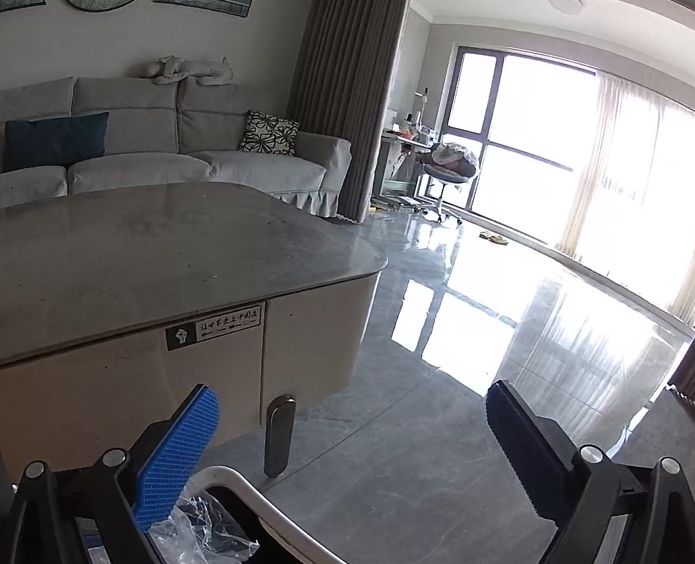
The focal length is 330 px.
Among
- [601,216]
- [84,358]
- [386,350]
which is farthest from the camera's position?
[601,216]

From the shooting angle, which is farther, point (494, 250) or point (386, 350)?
point (494, 250)

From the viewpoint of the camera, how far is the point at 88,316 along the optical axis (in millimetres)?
247

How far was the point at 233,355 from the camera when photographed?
365mm

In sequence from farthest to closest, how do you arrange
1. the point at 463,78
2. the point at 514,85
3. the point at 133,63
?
the point at 463,78 → the point at 514,85 → the point at 133,63

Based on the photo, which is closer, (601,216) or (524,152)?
(601,216)

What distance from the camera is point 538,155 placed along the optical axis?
3.009m

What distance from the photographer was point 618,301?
2.290 meters

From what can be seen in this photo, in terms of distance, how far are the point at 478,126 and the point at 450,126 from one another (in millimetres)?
379

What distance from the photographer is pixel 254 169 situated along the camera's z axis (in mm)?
1658

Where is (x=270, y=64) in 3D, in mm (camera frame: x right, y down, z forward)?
(-634, -1795, 2247)

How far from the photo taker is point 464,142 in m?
3.563

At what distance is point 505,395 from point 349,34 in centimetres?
272.3

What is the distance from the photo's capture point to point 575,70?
2404mm

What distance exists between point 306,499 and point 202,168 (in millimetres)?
1476

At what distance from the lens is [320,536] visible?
1.452 feet

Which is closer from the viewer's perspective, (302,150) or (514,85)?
(302,150)

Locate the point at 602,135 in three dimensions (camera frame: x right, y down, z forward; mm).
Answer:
(2579, -1536, 2369)

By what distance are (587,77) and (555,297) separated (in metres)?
2.650

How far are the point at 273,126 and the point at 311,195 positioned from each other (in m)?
0.616

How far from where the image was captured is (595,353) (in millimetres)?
1290

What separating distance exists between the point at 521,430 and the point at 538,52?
412.4cm

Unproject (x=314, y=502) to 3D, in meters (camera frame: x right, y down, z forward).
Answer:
(-0.063, 0.404, 0.507)
